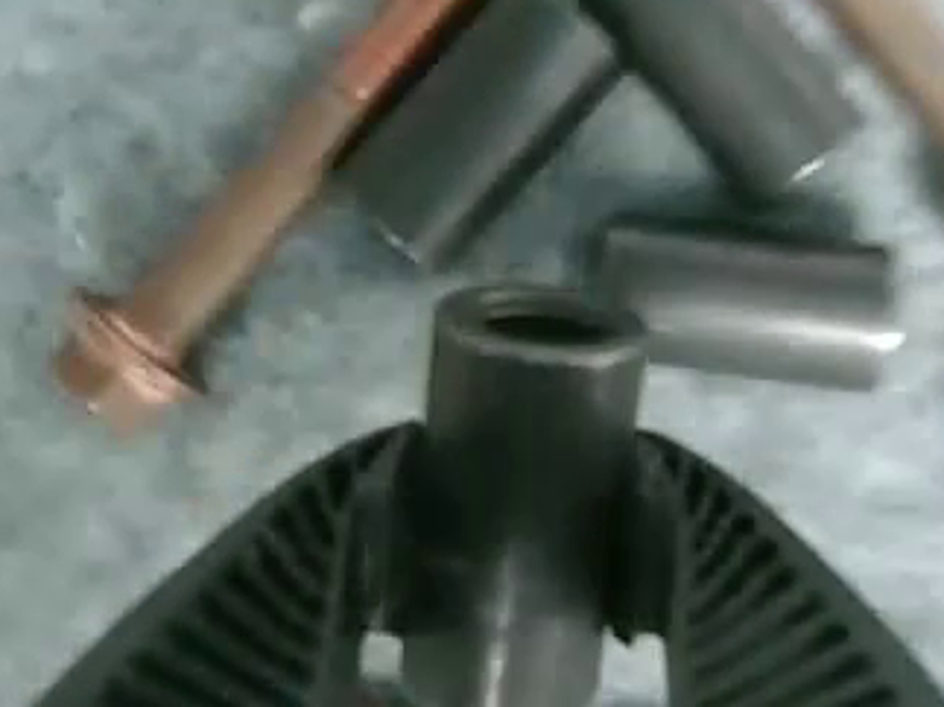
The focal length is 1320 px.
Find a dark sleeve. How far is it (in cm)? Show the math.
Pixel: (533, 363)
Edges: (396, 494), (616, 525)
Size in pixels = √((616 − 396)² + (525 − 494)²) = 222 px
Real size ≈ 2.0 cm
Distance from the camera = focal length × real size ÷ size in pixels = 1320 × 2.0 ÷ 222 = 11.9 cm
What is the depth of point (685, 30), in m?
0.154
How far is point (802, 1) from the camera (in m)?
0.166
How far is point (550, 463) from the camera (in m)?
0.114
